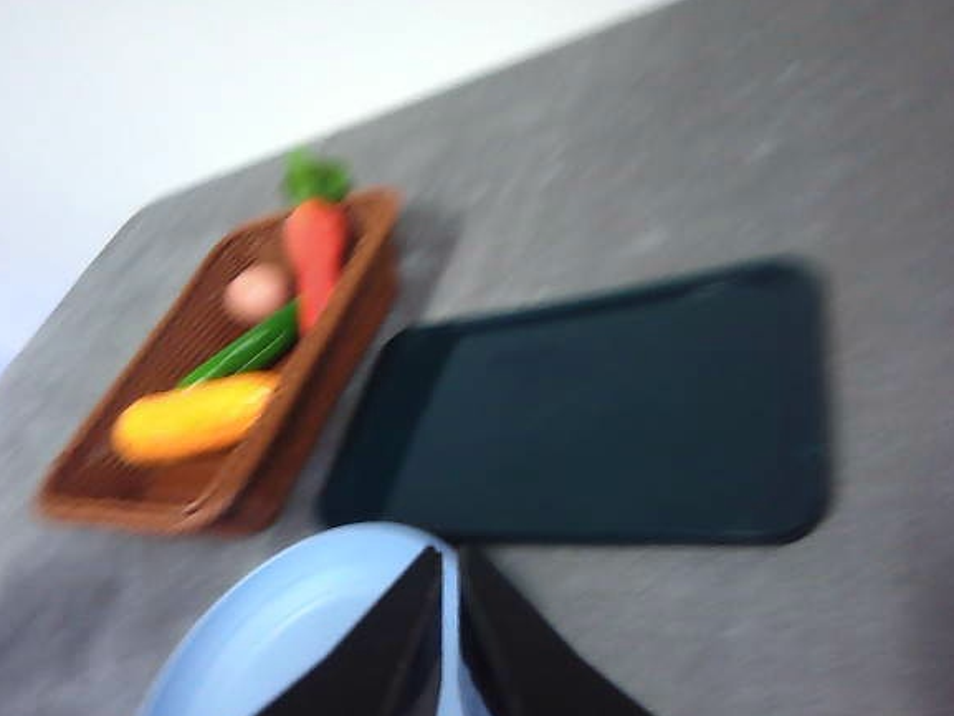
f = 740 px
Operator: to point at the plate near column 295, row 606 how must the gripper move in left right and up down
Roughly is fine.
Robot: Left: 8 centimeters / down: 17 centimeters
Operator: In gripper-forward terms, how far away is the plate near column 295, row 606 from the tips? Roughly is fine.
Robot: About 22 centimeters
